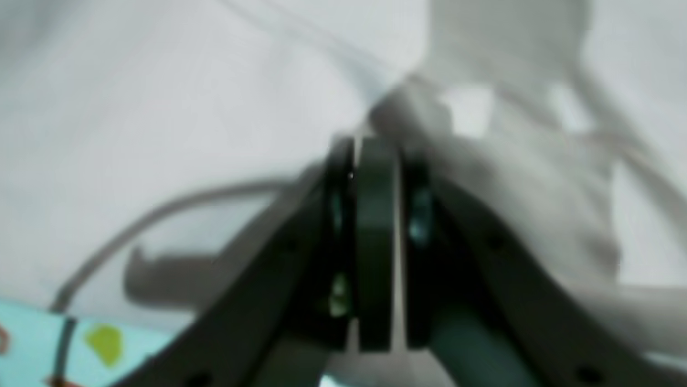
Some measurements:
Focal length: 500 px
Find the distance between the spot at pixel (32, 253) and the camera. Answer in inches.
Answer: 5.5 in
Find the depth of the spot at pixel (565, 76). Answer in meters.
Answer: 0.121 m
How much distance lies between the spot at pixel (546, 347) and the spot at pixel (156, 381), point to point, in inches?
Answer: 1.8 in
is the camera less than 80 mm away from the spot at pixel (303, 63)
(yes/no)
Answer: No
